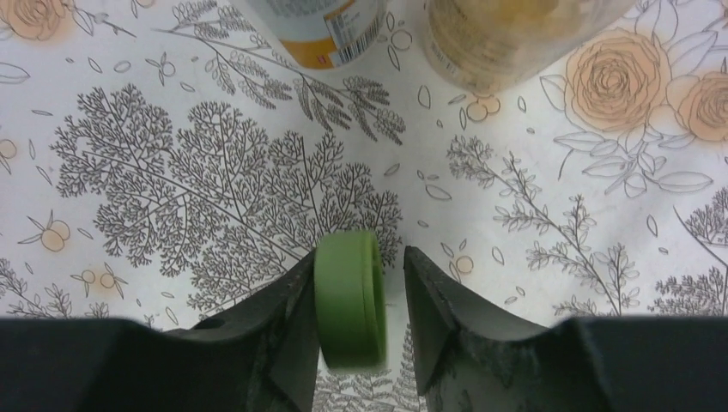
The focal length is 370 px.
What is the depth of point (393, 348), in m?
0.160
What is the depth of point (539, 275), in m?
0.153
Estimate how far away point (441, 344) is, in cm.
7.8
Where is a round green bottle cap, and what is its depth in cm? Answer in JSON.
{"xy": [347, 262], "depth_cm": 12.1}
